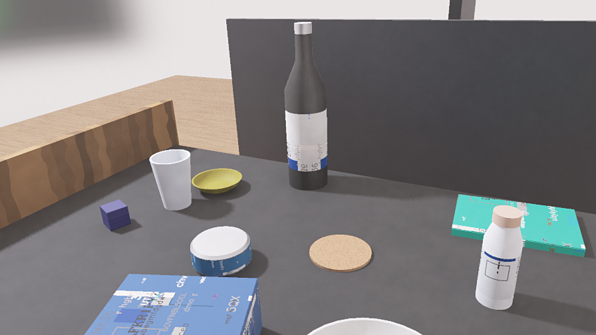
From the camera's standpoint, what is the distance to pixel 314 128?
80.8 cm

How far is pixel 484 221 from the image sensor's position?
2.304ft

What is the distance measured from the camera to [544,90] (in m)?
0.96

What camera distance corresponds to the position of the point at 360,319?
0.47 meters

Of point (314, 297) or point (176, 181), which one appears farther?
point (176, 181)

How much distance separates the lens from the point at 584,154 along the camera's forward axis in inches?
38.01

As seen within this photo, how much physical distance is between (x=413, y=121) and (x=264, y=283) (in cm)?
66.5

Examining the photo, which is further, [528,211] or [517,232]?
[528,211]

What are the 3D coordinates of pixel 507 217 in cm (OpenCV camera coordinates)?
(23.2, 5.5, 49.9)

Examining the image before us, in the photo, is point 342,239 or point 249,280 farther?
point 342,239

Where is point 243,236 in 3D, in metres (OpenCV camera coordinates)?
(-0.078, 0.100, 0.647)

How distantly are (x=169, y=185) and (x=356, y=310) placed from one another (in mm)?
399

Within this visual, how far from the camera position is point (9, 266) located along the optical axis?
0.66 meters

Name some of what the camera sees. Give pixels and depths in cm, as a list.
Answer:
- bowl [217, 180]: 90.3 cm
- coaster [340, 253]: 65.3 cm
- cube [115, 215]: 74.2 cm
- can [221, 251]: 61.5 cm

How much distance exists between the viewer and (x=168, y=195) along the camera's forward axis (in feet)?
2.58

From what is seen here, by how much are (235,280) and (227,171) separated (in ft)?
1.42

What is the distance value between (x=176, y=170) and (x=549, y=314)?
580 mm

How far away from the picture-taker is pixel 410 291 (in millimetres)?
576
